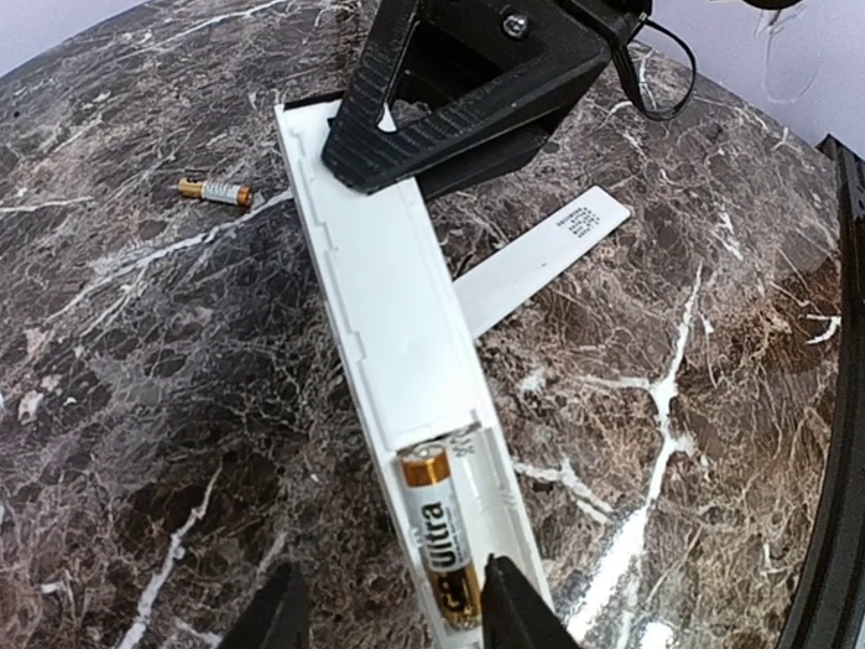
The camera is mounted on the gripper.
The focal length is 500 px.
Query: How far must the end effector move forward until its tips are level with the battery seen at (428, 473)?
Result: To be level with the battery seen at (428, 473), the gripper must still advance 0.6 inches.
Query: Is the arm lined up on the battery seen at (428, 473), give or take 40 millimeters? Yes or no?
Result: Yes.
